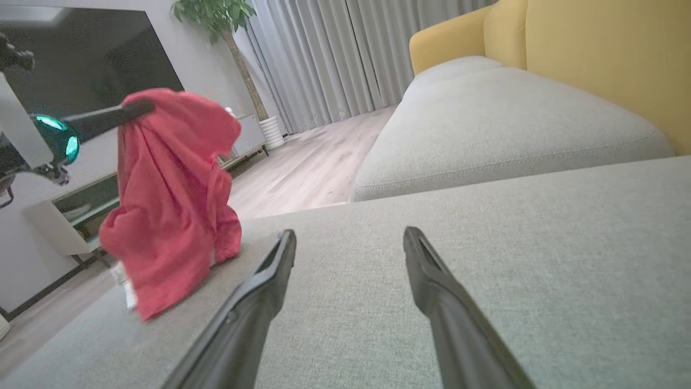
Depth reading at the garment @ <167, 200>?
About 30.1 centimetres
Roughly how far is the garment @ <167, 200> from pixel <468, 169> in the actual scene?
About 46.1 centimetres
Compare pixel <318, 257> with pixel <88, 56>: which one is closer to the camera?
Pixel <318, 257>
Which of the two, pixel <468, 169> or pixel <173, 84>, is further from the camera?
Pixel <173, 84>
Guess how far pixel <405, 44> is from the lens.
About 304.4 centimetres
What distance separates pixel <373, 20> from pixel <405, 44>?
About 45.0 centimetres
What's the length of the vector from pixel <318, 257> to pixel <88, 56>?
About 268.1 centimetres
